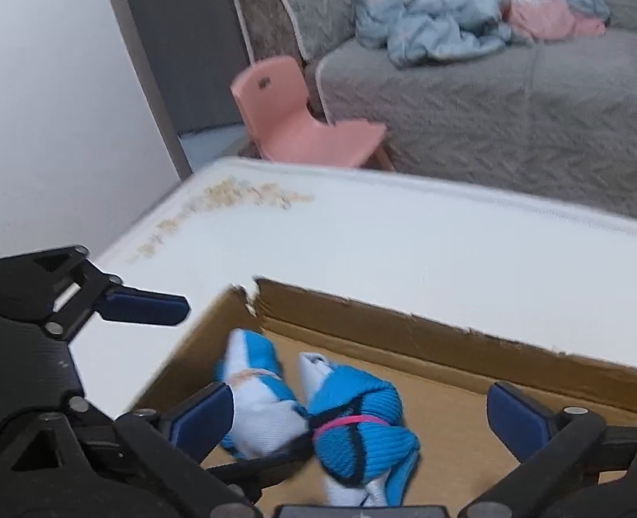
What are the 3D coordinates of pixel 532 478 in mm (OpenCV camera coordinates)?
(36, 37, 60)

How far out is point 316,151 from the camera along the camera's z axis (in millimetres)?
1137

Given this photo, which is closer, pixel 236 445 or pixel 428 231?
pixel 236 445

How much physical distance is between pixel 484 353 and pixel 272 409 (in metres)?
0.121

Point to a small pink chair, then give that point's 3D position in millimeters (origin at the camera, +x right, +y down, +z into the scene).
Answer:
[299, 123], at (-59, -392, 1209)

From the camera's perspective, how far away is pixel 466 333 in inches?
8.83

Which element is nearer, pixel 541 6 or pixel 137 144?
pixel 541 6

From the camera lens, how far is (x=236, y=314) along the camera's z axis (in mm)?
310

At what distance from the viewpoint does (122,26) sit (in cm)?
121.6

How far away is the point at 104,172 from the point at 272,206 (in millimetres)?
1106

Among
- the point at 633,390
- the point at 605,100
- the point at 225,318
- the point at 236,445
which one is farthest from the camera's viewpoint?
the point at 605,100

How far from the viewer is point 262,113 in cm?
108.7

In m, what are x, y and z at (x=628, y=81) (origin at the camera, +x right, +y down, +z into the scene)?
(0.691, -0.424, 0.739)

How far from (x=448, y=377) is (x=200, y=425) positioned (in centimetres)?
17.9

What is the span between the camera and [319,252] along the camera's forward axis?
38.7cm

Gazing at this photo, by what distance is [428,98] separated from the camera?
40.56 inches

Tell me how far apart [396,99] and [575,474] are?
113.3 centimetres

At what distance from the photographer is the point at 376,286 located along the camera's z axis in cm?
33.6

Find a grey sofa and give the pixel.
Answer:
(539, 111)
